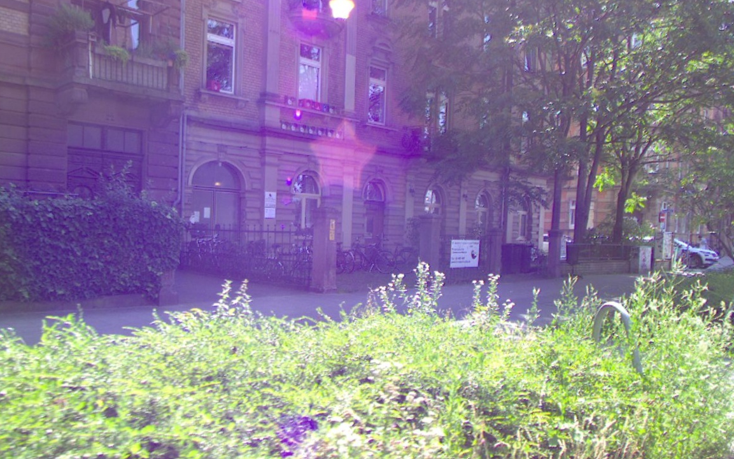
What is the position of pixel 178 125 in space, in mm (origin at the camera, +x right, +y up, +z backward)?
(-5215, 2789, -17083)

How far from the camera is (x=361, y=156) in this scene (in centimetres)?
2302

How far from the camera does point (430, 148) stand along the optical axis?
973 inches

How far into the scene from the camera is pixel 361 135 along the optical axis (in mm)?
23175

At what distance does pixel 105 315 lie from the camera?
869cm

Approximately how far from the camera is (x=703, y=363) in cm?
813

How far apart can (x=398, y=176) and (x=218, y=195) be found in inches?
289

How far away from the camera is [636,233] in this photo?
26.4m

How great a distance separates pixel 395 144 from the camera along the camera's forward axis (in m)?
24.6

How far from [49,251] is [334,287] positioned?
6040 millimetres

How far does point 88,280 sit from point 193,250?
23.8 feet

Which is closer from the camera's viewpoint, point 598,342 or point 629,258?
point 598,342

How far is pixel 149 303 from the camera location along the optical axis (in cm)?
1012

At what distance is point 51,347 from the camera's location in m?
6.56

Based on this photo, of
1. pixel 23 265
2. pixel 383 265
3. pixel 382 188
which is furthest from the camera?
pixel 382 188

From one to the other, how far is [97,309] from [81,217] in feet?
4.52

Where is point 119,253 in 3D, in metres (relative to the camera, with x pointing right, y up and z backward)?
(-3.93, -0.36, -9.66)

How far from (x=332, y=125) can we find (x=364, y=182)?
2544 millimetres

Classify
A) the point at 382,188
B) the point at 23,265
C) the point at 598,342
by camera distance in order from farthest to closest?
the point at 382,188 → the point at 23,265 → the point at 598,342

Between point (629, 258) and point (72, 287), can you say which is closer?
point (72, 287)

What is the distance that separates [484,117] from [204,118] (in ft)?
26.4

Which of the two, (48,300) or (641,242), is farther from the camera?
(641,242)

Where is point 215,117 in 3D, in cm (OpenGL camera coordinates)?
(-445, 317, -1824)
